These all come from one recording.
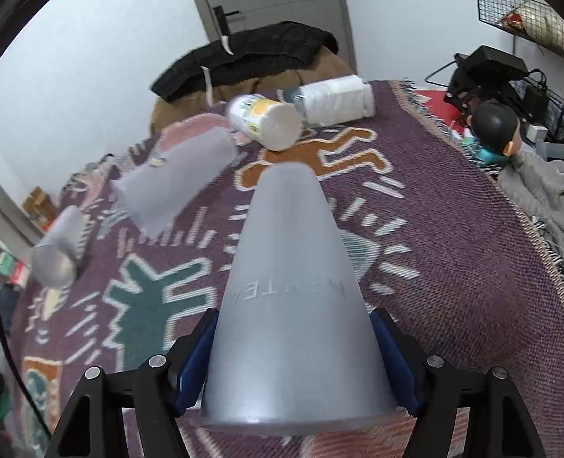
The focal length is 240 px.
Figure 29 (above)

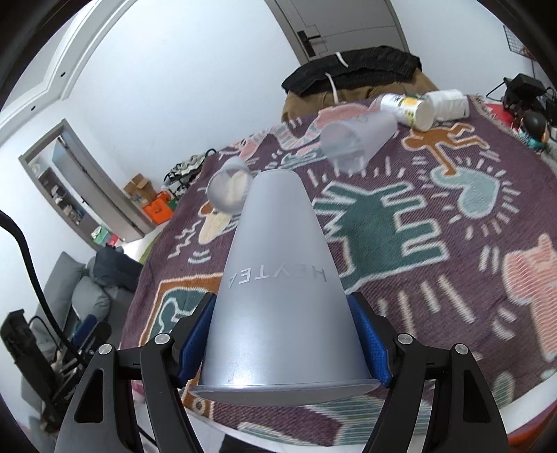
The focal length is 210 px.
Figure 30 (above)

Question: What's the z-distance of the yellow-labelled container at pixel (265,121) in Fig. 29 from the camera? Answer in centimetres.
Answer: The yellow-labelled container at pixel (265,121) in Fig. 29 sits 26.4cm from the camera.

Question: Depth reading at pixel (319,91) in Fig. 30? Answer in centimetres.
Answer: Pixel (319,91) in Fig. 30 has a depth from the camera of 57.3cm.

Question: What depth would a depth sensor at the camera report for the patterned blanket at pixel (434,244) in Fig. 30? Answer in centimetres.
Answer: The camera is separated from the patterned blanket at pixel (434,244) in Fig. 30 by 18.0cm.

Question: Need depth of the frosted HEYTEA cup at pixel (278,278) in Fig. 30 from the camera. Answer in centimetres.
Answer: The image puts the frosted HEYTEA cup at pixel (278,278) in Fig. 30 at a depth of 8.7cm.

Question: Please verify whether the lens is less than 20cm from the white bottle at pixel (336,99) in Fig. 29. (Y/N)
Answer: N

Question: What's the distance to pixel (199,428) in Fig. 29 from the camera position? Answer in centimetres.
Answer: The z-distance from the camera to pixel (199,428) in Fig. 29 is 12.0cm.

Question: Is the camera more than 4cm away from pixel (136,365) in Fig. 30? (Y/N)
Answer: Y

